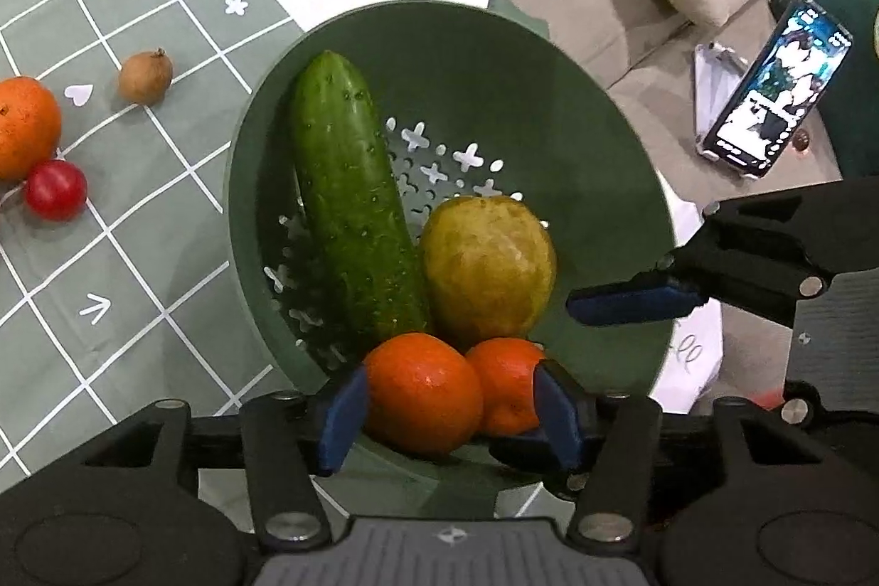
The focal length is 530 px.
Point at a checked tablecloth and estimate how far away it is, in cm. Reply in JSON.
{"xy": [58, 306], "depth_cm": 18.4}
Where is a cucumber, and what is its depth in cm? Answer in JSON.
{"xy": [347, 197], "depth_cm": 19.2}
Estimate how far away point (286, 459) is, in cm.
7.7
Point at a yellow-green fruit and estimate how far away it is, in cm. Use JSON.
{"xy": [492, 262], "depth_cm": 21.5}
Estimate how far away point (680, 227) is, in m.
0.349
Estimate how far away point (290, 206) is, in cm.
23.2
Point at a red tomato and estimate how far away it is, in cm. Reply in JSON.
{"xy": [55, 190], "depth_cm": 17.9}
